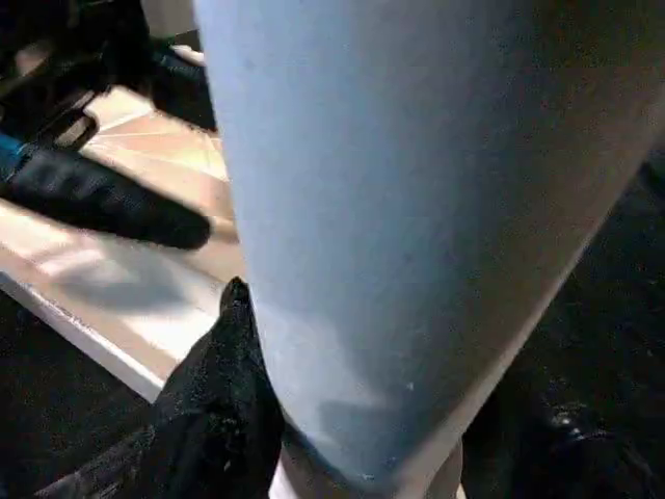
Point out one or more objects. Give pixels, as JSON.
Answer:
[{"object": "tube", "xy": [416, 208]}]

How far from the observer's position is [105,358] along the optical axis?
0.686ft

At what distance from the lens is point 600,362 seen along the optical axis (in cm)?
19.3
